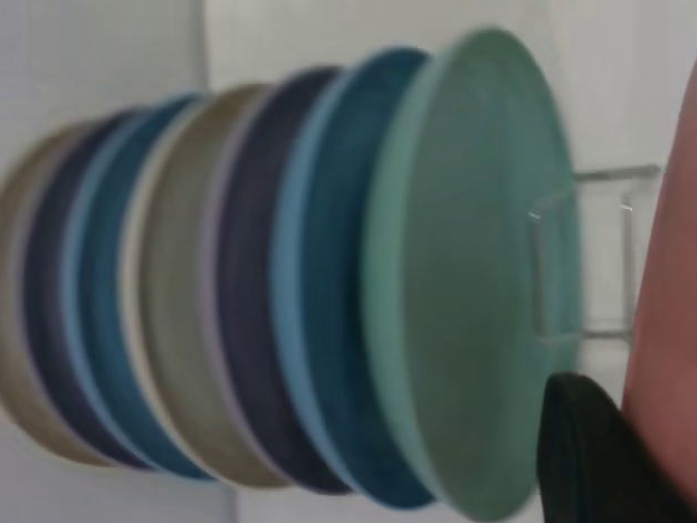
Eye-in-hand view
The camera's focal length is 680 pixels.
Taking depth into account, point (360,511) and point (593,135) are 29 centimeters apart.
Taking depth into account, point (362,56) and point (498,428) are 26 centimeters apart.
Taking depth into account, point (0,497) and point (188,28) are 35 centimeters apart.
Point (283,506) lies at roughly 51 centimeters from the camera.
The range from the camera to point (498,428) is 30 centimeters.
